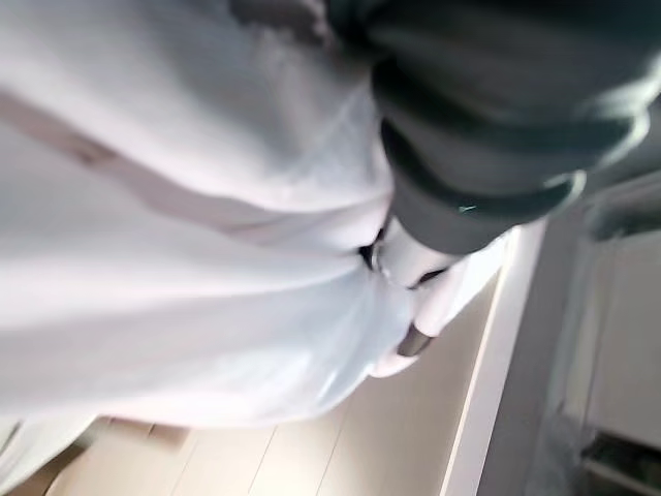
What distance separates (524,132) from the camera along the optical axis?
0.114 m

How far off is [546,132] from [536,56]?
27mm

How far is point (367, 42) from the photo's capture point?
0.119 metres

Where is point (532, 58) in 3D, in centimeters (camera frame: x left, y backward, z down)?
(-5.8, -9.7, -6.2)

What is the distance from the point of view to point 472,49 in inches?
3.96

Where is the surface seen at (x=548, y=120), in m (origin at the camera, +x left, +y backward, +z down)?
(-0.072, -0.111, -0.050)

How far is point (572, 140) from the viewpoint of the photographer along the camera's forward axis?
114mm

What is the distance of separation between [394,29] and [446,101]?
2.9 centimetres

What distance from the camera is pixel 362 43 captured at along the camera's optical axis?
0.119m

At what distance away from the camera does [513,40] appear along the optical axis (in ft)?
0.314

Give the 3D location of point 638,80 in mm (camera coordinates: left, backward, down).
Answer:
(-96, -103, -60)

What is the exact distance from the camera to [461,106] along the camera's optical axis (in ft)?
0.373

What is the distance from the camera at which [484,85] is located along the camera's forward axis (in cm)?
10.5

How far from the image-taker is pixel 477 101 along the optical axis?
0.110m
